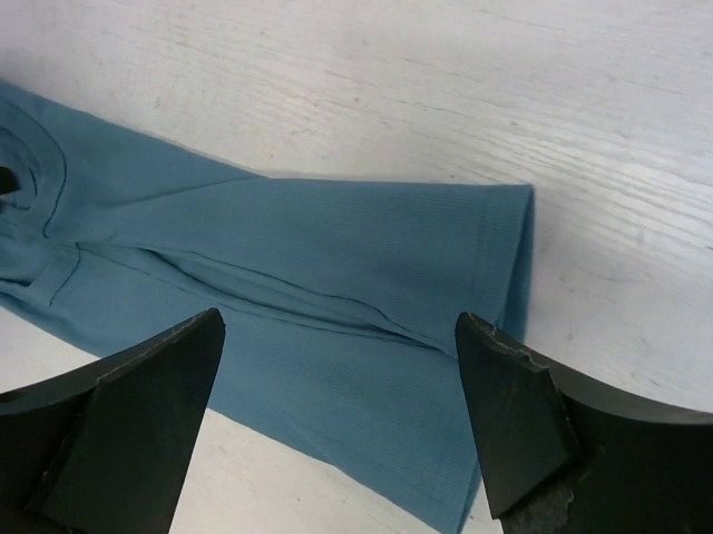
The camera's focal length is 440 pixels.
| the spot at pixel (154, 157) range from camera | 29.1 cm |
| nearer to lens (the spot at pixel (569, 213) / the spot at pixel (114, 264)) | the spot at pixel (569, 213) |
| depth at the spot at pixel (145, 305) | 32.0 cm |
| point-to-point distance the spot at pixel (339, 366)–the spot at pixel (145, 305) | 15.9 cm |
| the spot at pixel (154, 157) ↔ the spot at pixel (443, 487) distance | 27.4 cm |
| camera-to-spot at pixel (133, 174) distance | 30.2 cm |
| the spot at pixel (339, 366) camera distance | 26.5 cm |
